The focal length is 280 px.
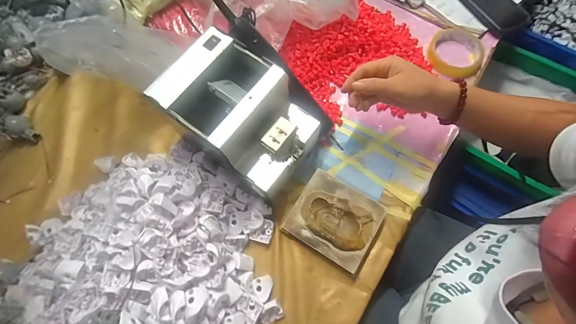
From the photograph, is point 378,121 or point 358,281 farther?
point 378,121

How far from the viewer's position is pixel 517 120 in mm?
363

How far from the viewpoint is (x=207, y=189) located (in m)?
0.393

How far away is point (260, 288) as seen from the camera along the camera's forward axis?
0.384 meters

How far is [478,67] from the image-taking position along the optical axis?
0.501m

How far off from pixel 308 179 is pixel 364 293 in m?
0.179

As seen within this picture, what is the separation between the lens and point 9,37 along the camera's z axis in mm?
492

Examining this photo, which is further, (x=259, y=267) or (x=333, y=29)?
(x=333, y=29)

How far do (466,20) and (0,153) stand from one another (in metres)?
0.864

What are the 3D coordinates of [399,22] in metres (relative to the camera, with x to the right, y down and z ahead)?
(0.217, -0.271, 0.549)

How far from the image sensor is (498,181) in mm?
762

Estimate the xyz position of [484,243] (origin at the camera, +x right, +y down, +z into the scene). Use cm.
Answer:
(20.2, 8.3, 29.0)

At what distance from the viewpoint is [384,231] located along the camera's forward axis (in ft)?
1.378

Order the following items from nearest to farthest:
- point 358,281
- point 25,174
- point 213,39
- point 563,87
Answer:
point 213,39, point 358,281, point 25,174, point 563,87

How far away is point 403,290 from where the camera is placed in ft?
1.621

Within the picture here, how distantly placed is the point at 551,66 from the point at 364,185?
0.892 metres

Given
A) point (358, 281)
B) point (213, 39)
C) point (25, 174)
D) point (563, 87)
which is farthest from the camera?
point (563, 87)

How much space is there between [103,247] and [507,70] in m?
1.137

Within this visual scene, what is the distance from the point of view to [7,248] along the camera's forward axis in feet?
1.377

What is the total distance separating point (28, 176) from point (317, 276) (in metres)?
0.487

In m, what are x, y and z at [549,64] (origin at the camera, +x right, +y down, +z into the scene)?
(0.815, -0.302, 0.881)

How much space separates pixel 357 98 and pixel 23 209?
0.537m

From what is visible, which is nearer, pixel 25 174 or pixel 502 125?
pixel 502 125
